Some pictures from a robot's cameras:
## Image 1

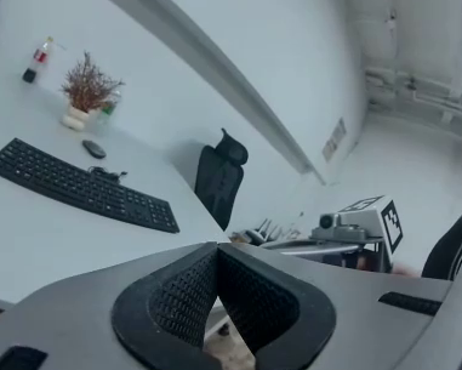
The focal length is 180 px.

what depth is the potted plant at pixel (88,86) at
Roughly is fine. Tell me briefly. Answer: Roughly 0.46 metres from the viewpoint.
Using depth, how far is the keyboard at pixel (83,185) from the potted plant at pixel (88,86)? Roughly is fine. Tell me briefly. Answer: roughly 0.40 metres
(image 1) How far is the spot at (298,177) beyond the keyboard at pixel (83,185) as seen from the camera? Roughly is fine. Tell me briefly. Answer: Roughly 2.06 metres.
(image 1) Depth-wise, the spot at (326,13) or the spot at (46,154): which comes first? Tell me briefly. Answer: Should be the spot at (46,154).
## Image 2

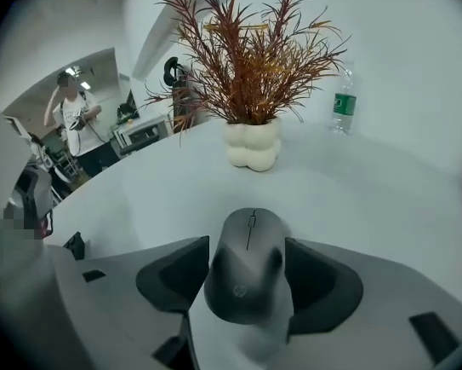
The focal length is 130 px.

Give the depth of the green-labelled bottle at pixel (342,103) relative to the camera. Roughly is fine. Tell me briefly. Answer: 0.24 metres or so.
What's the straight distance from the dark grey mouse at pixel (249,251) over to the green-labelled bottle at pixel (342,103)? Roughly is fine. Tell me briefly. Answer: Straight line: 0.42 metres.
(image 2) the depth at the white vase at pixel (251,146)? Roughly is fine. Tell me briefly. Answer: About 0.19 metres from the camera.
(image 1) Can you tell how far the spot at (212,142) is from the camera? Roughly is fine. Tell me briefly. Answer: About 1.35 metres from the camera.
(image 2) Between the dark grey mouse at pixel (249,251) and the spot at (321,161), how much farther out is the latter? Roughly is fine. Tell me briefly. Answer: About 0.11 metres further away.
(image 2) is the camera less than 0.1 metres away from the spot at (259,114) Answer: No.
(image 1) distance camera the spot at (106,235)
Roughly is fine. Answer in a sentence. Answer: That's 0.30 metres.
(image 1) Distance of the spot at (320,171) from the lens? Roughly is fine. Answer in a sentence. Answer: It's roughly 2.36 metres from the lens.
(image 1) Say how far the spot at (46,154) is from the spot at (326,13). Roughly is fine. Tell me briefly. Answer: Estimated: 2.14 metres.
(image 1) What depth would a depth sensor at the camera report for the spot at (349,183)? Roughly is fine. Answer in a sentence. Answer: The depth is 2.58 metres.
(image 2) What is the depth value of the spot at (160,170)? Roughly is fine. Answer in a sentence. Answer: The depth is 0.28 metres.
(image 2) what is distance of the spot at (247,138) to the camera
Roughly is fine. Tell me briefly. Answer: About 0.18 metres from the camera.
